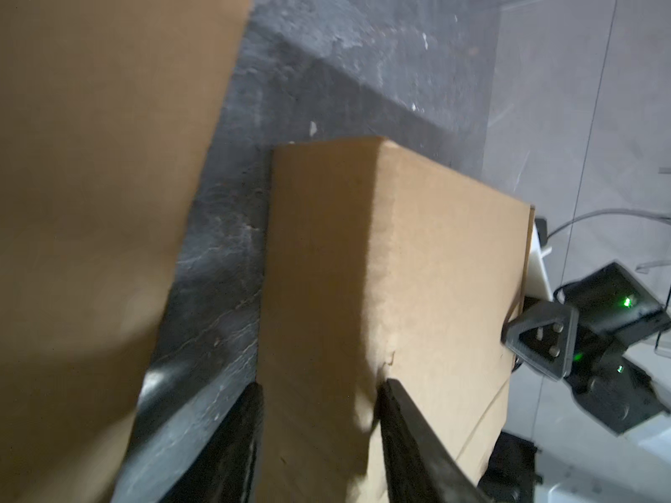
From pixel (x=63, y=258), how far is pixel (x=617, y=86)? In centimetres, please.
around 81.4cm
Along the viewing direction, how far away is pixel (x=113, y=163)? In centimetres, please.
around 6.2cm
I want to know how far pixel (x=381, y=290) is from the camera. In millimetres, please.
around 86mm
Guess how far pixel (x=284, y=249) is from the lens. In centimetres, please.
around 10.4cm
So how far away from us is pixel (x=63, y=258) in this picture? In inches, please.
around 2.3in
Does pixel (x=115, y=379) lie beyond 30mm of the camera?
yep
